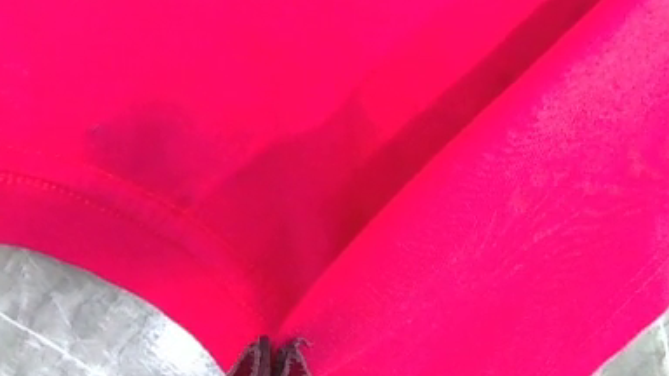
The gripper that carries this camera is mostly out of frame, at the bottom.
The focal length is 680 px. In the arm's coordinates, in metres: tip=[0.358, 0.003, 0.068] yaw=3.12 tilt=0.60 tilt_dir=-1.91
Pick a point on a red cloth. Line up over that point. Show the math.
Red cloth: at (429, 120)
Spot straight below the gripper: (248, 290)
Offset right in the picture ≈ 0.050 m
Offset up in the picture ≈ 0.047 m
Picture right, in the arm's axes = (cos(yaw), sin(yaw)) = (cos(3.12), sin(3.12)) = (-1.000, 0.022)
Picture up, in the arm's axes = (-sin(yaw), cos(yaw)) = (-0.022, -1.000)
Move = offset right * picture right + offset up * picture up = 0.050 * (-1.000, 0.022) + 0.047 * (-0.022, -1.000) = (-0.051, -0.046) m
Target = tip + move = (0.358, 0.003) + (-0.051, -0.046) = (0.307, -0.043) m
Length of the move = sqrt((-0.051)^2 + (-0.046)^2) = 0.069 m
Lined up to begin with (within 0.02 m)? 0.069 >= 0.02, so no
